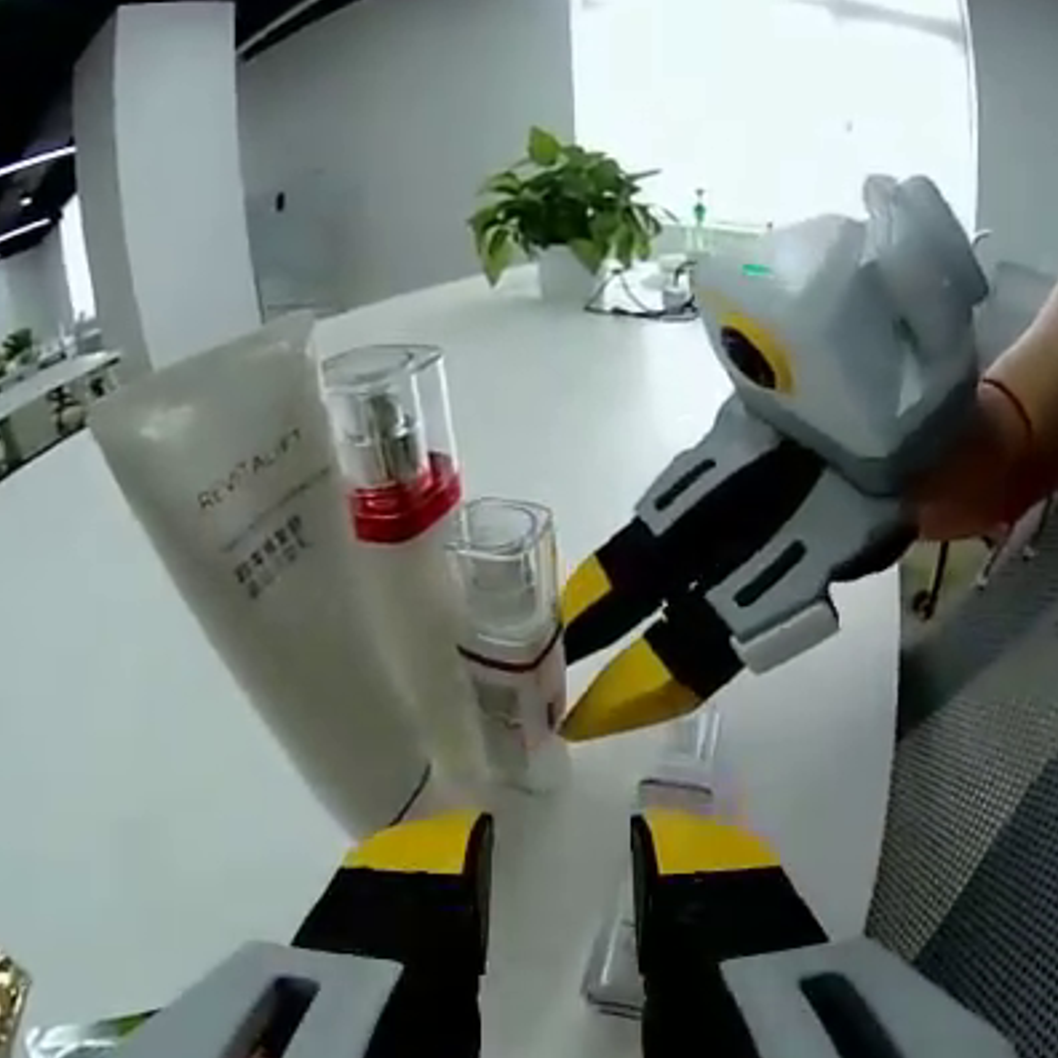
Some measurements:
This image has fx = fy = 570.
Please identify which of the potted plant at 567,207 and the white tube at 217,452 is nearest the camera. In the depth comparison of the potted plant at 567,207 and the white tube at 217,452, the closer one is the white tube.
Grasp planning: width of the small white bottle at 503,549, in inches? The small white bottle at 503,549 is roughly 1.2 in across.
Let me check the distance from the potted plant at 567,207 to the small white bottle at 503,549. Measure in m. Going straight from the potted plant at 567,207 to the small white bottle at 503,549 covers 1.024 m.
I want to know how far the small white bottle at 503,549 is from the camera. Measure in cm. The distance between the lens and the small white bottle at 503,549 is 15.3 cm.
